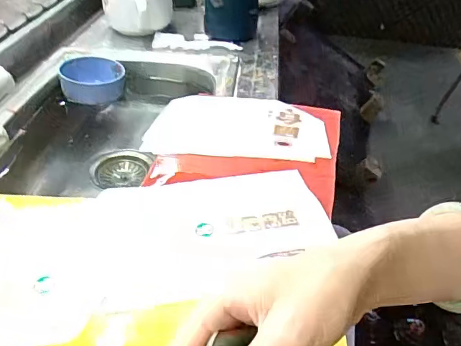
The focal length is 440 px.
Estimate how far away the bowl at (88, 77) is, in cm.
77.6
